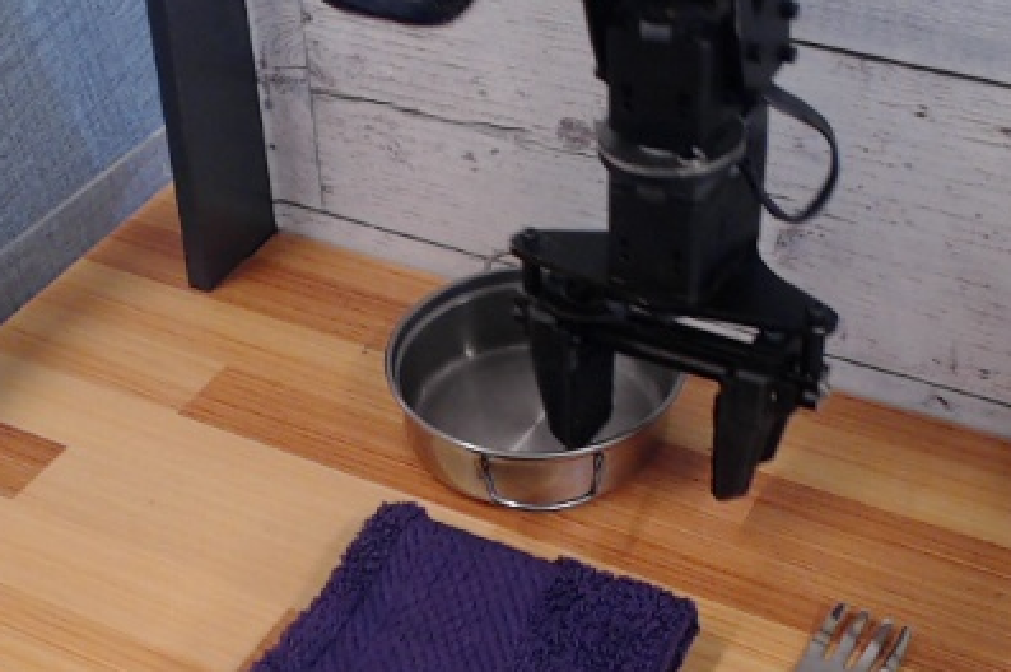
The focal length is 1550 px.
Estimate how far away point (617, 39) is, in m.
0.397
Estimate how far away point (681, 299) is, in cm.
43.8
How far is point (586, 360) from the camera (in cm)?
48.9
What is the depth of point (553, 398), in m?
0.487
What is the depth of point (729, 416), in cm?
45.1
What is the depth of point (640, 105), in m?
0.406
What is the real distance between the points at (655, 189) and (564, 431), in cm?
10.5
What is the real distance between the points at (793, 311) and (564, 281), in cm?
7.4
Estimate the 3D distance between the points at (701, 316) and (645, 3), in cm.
8.6
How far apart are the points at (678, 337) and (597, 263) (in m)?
0.033
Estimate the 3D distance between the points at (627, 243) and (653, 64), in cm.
5.5
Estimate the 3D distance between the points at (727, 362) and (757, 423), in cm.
2.0
